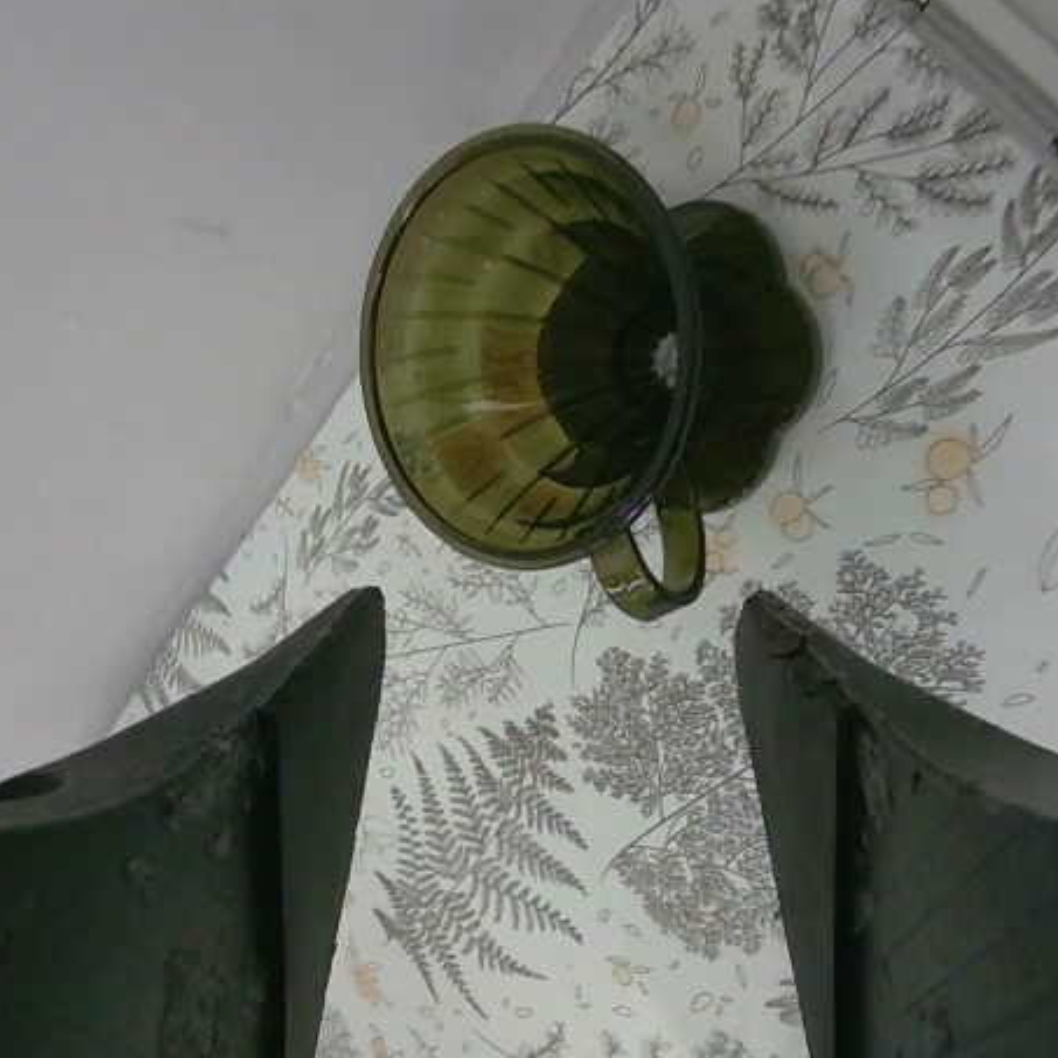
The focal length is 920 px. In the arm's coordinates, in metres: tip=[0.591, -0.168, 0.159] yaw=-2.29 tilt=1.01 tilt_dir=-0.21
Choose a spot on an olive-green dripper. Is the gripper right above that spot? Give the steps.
Olive-green dripper: pixel (587, 356)
Going straight down, the gripper lands at: (855, 540)
Offset right in the image ~ -0.072 m
Offset up in the image ~ 0.055 m
Image right, in the arm's axes = (cos(yaw), sin(yaw)) = (cos(-2.29), sin(-2.29)) = (-0.659, -0.752)
Image up, in the arm's axes = (-sin(yaw), cos(yaw)) = (0.752, -0.659)
Move = offset right * image right + offset up * image up = -0.072 * (-0.659, -0.752) + 0.055 * (0.752, -0.659) = (0.089, 0.018) m
New position = tip + move = (0.591, -0.168) + (0.089, 0.018) = (0.680, -0.150) m
Distance to move = sqrt(0.089**2 + 0.018**2) = 0.091 m
Lined up (within 0.02 m)? 0.091 >= 0.02, so no
